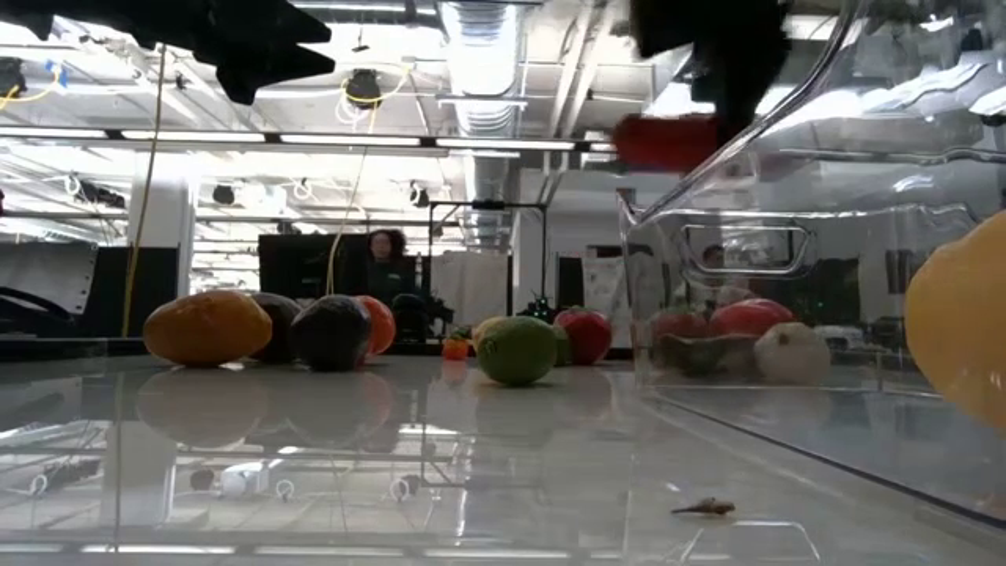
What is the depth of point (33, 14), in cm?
37.2
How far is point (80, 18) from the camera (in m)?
0.387
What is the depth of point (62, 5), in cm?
37.6
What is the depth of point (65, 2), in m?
0.373
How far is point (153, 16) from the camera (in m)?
0.382
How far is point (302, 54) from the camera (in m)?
0.450
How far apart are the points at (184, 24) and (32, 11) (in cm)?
10.4
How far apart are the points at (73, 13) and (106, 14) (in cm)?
2.6
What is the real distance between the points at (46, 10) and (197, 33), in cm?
10.9
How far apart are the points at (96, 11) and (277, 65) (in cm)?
12.5
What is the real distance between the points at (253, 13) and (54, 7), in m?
0.144
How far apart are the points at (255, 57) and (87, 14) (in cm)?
11.4
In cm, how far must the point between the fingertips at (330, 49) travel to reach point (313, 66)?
2.8
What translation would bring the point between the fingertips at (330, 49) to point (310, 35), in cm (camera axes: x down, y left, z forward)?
0.4, 0.5, -3.2
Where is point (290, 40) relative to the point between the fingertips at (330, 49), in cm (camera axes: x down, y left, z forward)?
0.8, 2.0, -3.5
